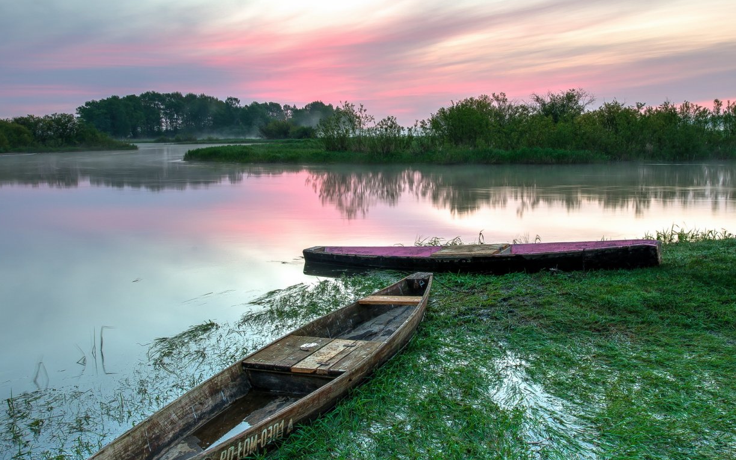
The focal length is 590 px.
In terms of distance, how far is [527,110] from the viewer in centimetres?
3780

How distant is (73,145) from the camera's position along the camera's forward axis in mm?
59270

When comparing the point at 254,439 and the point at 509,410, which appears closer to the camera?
the point at 254,439

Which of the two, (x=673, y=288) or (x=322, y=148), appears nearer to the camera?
(x=673, y=288)

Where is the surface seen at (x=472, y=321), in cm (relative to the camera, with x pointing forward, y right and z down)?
(611, 109, 95)

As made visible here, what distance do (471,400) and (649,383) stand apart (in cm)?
137

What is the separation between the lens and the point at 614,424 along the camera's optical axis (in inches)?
148

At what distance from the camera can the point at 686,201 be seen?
614 inches

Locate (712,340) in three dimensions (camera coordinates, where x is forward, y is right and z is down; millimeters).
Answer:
(5144, 3061, 976)

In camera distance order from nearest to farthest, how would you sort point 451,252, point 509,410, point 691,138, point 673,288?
1. point 509,410
2. point 673,288
3. point 451,252
4. point 691,138

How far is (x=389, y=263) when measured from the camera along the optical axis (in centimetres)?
860

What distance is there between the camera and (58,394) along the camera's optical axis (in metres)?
4.79

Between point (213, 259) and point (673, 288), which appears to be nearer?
point (673, 288)

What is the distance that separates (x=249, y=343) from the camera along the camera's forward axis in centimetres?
591

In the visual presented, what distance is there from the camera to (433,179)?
2390 cm

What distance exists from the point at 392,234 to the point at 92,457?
30.2 feet

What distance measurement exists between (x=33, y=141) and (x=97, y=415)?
5947 cm

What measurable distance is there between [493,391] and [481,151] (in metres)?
27.8

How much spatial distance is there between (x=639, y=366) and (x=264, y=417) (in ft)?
9.70

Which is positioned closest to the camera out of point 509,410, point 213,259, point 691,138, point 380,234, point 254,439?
point 254,439

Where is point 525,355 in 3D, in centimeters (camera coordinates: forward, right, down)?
(514, 138, 109)

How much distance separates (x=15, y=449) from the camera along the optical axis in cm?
387

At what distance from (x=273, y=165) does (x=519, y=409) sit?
3227 cm
